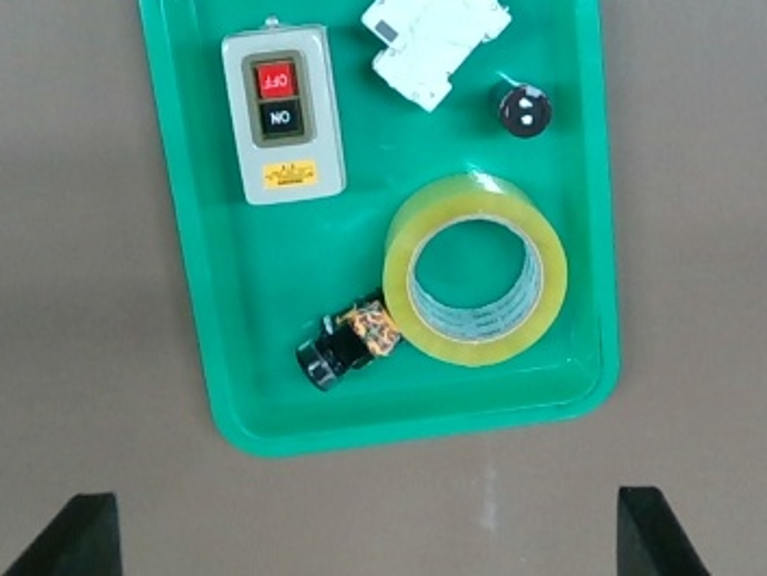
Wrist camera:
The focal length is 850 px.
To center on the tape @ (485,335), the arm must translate right.
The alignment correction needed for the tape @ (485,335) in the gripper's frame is 46 millimeters right and 60 millimeters down.
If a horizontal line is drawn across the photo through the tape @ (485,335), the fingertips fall below it.
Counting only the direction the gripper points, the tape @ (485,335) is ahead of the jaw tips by 352 millimeters.
